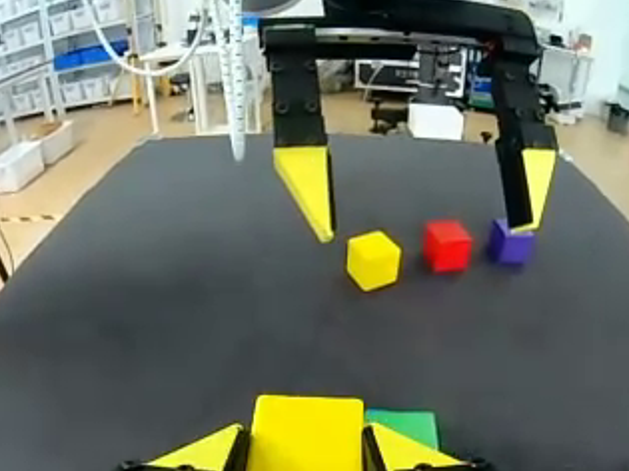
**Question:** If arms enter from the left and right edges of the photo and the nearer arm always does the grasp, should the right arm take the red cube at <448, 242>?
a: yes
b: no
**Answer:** a

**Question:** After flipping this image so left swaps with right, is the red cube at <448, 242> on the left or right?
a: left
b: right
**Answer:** a

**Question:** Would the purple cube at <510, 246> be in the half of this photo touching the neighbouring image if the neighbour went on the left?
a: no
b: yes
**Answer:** a

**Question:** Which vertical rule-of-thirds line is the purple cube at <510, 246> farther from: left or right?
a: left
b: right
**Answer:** a

